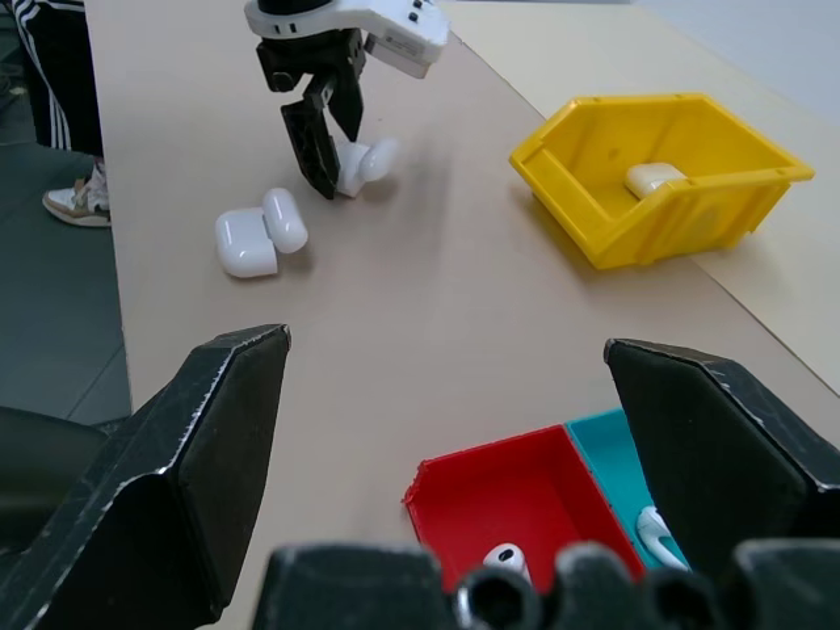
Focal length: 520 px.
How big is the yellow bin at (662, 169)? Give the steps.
Physical size ≈ 15.0 cm
Opposite edges: (602, 97), (727, 247)
Apparent size = √((727 - 602)² + (247 - 97)²) = 195 px
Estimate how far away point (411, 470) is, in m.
0.24
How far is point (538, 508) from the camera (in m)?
0.23
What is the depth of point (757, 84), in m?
0.67
